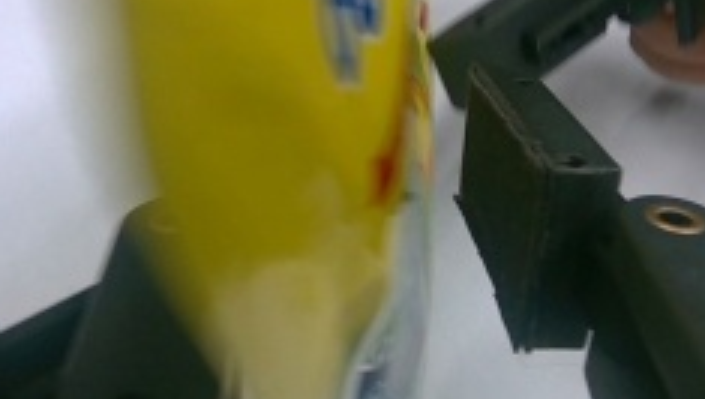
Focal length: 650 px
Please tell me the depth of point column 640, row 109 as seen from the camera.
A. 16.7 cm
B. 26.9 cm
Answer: B
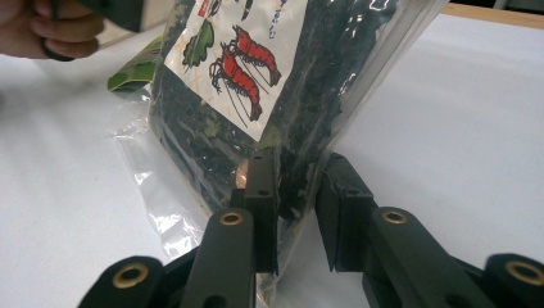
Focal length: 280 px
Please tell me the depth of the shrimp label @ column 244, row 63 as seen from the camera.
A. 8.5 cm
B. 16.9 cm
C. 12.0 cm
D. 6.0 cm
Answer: C
